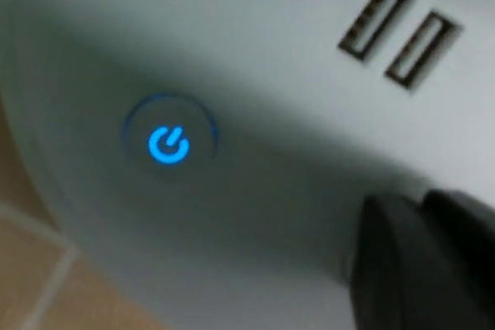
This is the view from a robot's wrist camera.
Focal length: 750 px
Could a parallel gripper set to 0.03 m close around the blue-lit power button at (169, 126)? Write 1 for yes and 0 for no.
1
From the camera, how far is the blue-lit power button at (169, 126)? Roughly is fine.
13 cm
